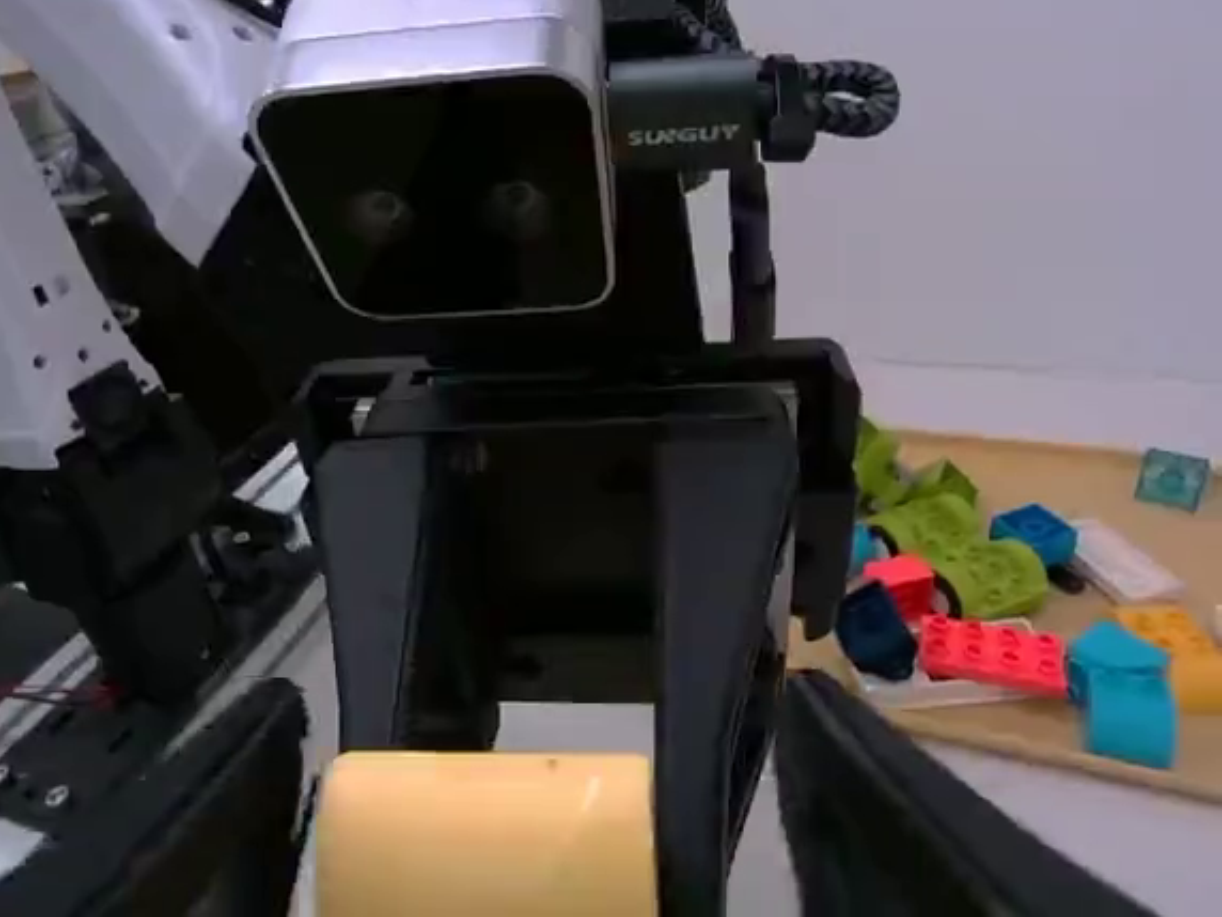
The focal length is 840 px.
- If this photo were printed and then turned round through a half circle, which side would the light-blue block at pixel <1131, 719> be on, right or left?
= left
- If this photo were mirrored side-to-side, on which side of centre would the red studded brick at pixel <990, 653> be: left or right?
= left
- Where should a robot be, right or left of the light-blue block at pixel <1131, 719>, to push it away from the side edge of the picture it's nearest?
= right
- Because of the red studded brick at pixel <990, 653>, which side of the frame is the safe lane, right or left?
= left
